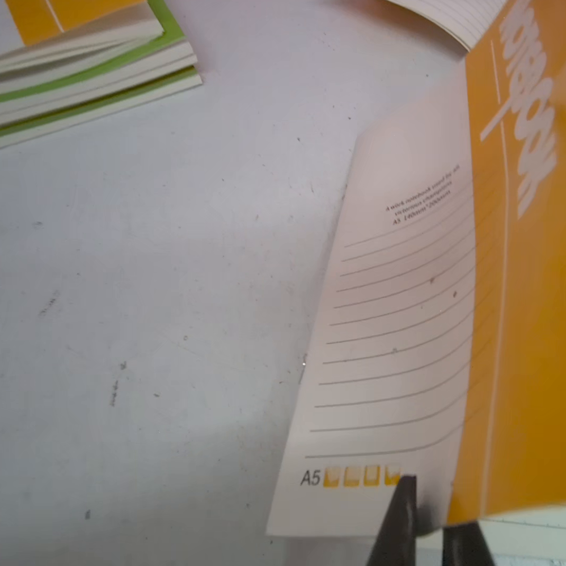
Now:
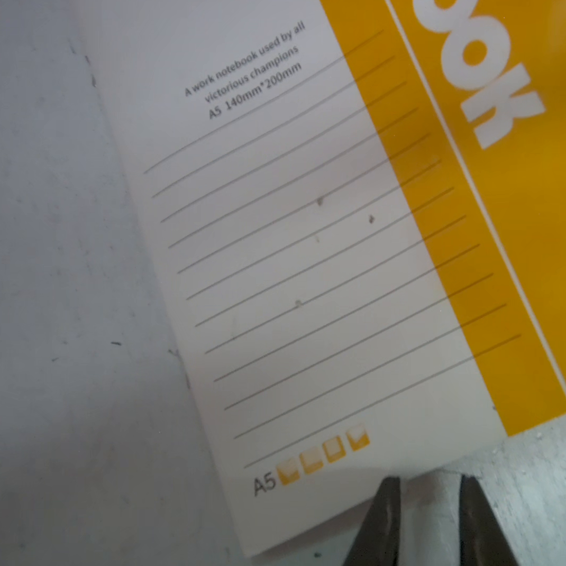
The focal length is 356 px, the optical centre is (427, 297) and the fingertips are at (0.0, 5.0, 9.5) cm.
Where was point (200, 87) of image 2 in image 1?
[395, 206]
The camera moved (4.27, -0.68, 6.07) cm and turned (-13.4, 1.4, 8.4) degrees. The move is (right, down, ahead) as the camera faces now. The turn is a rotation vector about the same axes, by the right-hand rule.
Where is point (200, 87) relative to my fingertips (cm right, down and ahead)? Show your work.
Match in image 1: (395, 206)
Lens distortion: small
Without the rotation = (395, 206) rotated by (13.4, -1.4, -8.4) degrees = (362, 117)
Parallax in x = 362 − 200 = 162 px
Pixels from centre = 362 − 427 = -65 px
Depth = (focal length × move right − pixels from centre × move ahead) / parallax = (356 × 4.27 − (-65) × 6.07) / 162 = (1520.12 − (-394.55)) / 162 = 1914.67 / 162 = 11.8 cm
Right of the camera ≈ -7.5 cm
Down from the camera ≈ -6.5 cm
Offset = (right, down, depth) − fingertips = (-7.5, -6.5, 11.8) − (0.0, 5.0, 9.5) = (-7.5, -11.5, 2.3) cm
Between the fingers? no
